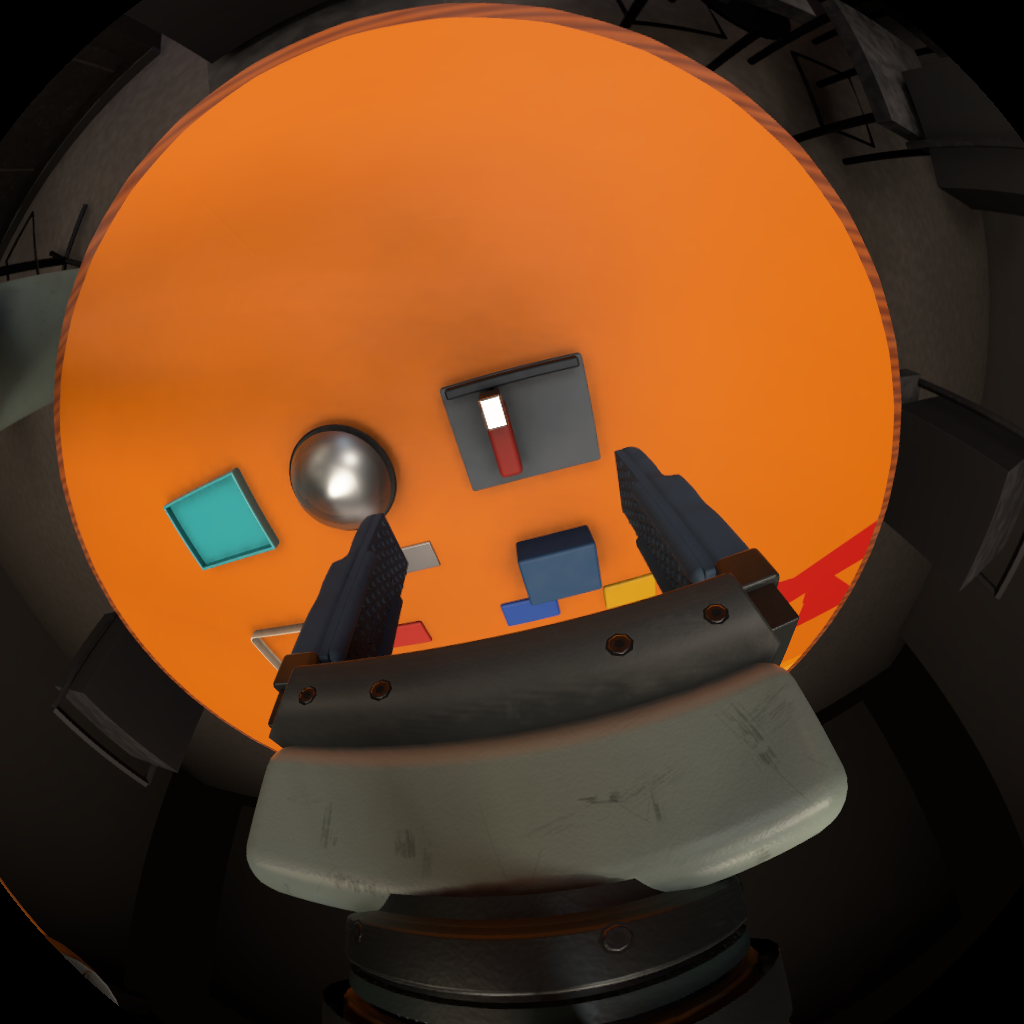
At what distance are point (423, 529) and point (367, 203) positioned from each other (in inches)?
10.99

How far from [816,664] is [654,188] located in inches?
121.79

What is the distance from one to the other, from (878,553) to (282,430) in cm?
263.6

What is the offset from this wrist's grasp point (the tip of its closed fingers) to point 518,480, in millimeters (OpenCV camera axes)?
(9, -26, 168)

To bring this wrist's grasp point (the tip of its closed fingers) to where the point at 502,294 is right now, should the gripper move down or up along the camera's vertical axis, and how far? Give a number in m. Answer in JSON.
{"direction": "up", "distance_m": 0.156}

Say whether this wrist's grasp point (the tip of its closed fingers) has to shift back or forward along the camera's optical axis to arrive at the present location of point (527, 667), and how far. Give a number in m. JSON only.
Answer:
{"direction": "back", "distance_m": 0.094}

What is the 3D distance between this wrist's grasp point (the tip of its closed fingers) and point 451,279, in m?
0.189

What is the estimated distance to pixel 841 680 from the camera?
2.305 m

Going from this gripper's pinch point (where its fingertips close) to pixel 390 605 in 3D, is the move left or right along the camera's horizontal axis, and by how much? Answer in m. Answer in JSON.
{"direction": "left", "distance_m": 0.041}

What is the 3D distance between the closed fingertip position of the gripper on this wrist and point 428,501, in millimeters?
186

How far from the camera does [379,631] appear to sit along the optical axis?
118mm

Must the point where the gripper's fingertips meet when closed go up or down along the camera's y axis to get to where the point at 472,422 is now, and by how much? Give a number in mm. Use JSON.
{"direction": "up", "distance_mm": 68}

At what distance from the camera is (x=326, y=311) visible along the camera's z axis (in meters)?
0.237

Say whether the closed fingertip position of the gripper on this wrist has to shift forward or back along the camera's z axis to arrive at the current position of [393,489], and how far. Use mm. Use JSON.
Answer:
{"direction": "forward", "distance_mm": 153}

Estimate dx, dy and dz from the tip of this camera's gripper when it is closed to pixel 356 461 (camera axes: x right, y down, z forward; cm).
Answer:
(-11.6, -3.8, 12.0)

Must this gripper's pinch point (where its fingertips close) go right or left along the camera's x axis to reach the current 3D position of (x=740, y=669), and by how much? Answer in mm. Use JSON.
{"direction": "right", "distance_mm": 39}

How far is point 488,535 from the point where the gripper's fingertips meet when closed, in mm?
196

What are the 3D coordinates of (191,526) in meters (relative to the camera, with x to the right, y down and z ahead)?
(-0.354, 0.016, 0.316)

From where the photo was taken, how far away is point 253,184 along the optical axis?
0.555ft

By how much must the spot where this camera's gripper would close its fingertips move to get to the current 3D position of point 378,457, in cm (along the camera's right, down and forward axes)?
(-10.2, -4.2, 13.1)
